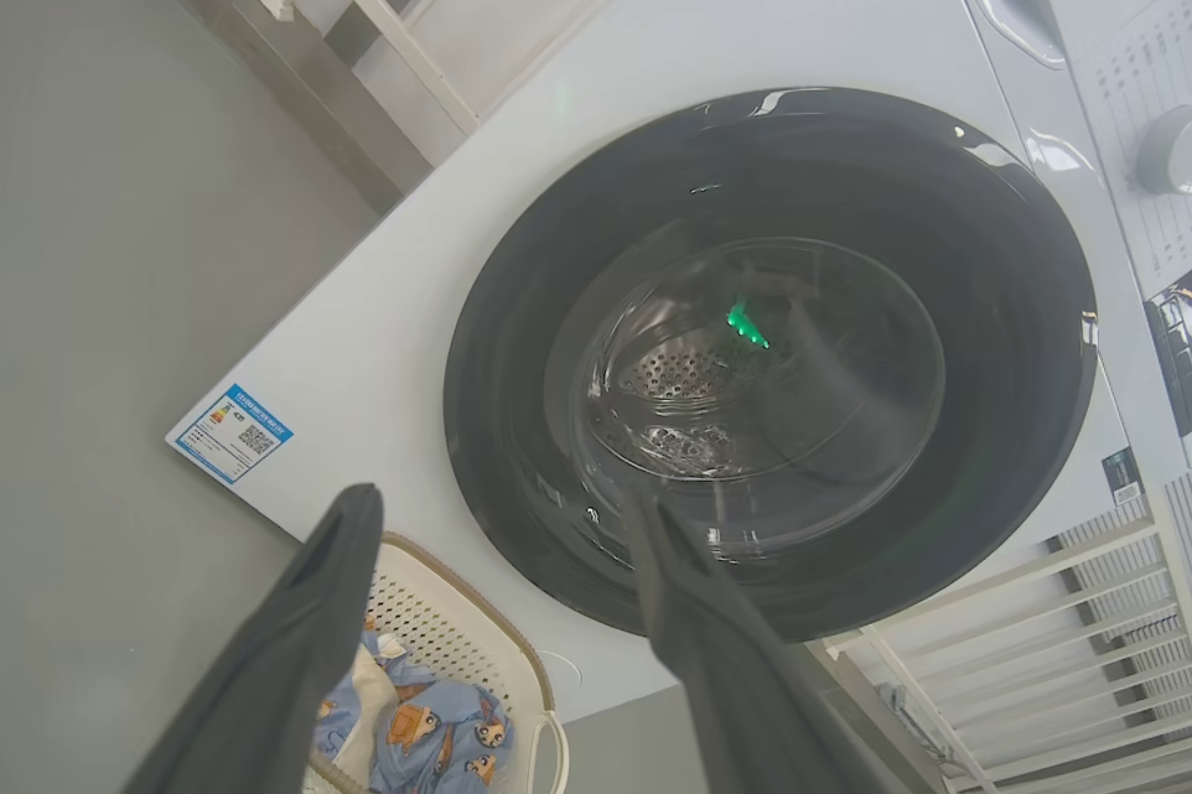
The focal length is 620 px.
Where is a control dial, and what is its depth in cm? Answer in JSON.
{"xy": [1177, 150], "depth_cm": 39.1}
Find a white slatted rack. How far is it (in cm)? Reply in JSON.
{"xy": [1066, 686], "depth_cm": 163.6}
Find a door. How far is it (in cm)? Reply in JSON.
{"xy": [521, 364], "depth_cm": 47.4}
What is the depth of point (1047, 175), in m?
0.39
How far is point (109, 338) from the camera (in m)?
0.61
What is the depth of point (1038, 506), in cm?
47.1
